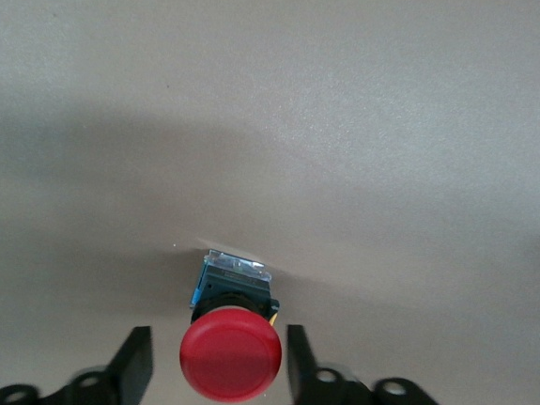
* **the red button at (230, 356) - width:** 0.038 metres
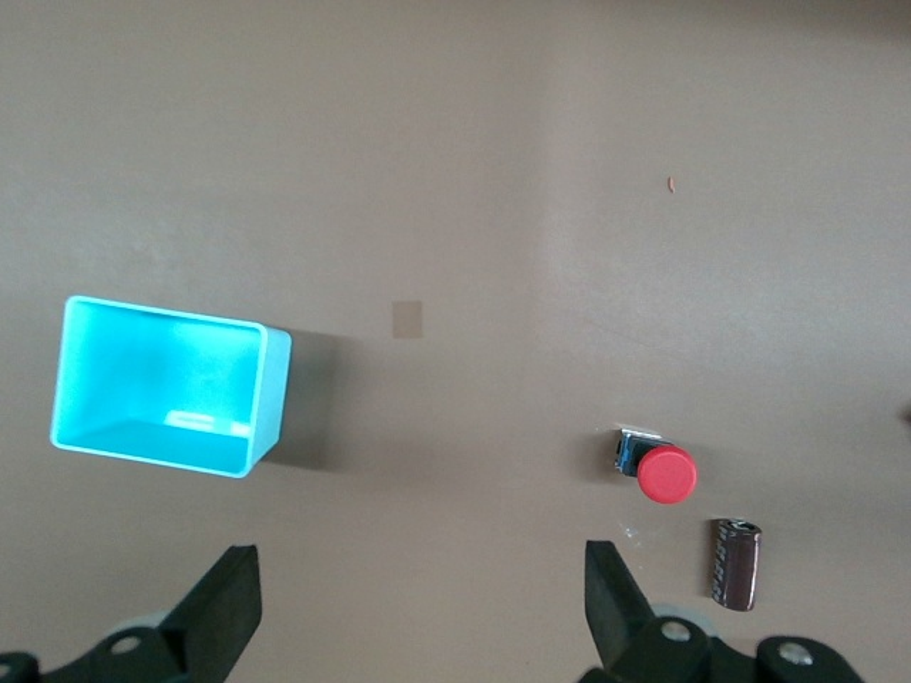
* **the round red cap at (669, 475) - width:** 0.038 metres
